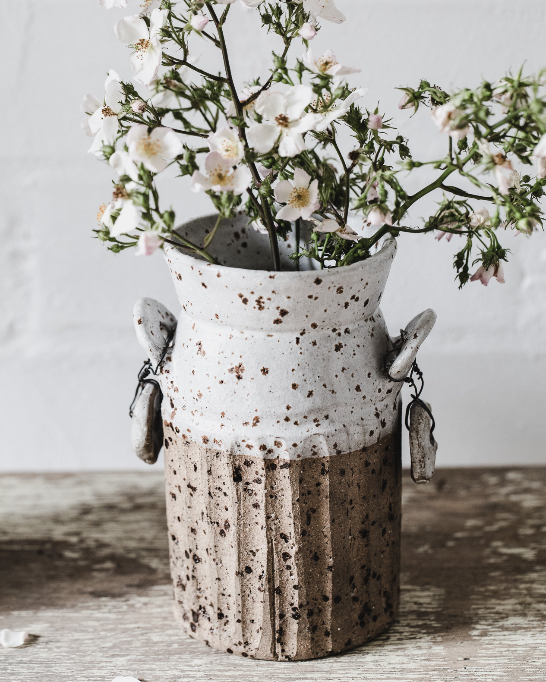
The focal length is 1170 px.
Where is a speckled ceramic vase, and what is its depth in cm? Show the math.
Pixel: (278, 448)
Opposite edges: (241, 216), (295, 659)
Apparent span = √((295 − 241)² + (659 − 216)²) = 446 px
Real span ≈ 22.3 cm
Depth = focal length × real span ÷ apparent span = 1170 × 22.3 ÷ 446 = 58.5 cm
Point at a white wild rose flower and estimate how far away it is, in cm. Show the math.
Pixel: (104, 114)
Opposite edges: (96, 155), (115, 71)
Apparent span = √((115 − 96)² + (155 − 71)²) = 86 px
Real span ≈ 4.0 cm
Depth = focal length × real span ÷ apparent span = 1170 × 4.0 ÷ 86 = 54.4 cm
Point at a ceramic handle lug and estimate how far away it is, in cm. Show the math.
Pixel: (412, 343)
Opposite edges: (394, 378), (430, 308)
Apparent span = √((430 − 394)² + (378 − 308)²) = 79 px
Real span ≈ 3.9 cm
Depth = focal length × real span ÷ apparent span = 1170 × 3.9 ÷ 79 = 57.8 cm
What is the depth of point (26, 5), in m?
0.772
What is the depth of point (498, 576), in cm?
68.7
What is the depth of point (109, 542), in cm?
73.4
